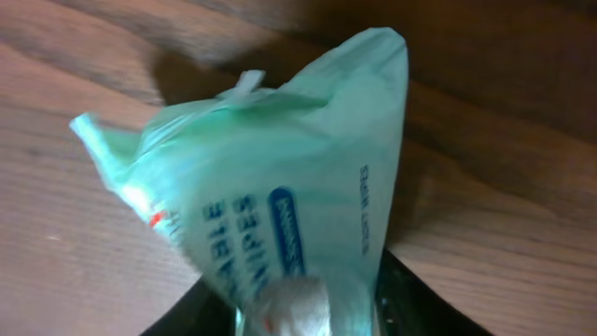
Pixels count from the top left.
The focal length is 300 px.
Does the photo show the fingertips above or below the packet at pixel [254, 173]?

below

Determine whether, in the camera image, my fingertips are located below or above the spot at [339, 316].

above

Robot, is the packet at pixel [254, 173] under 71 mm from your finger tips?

yes

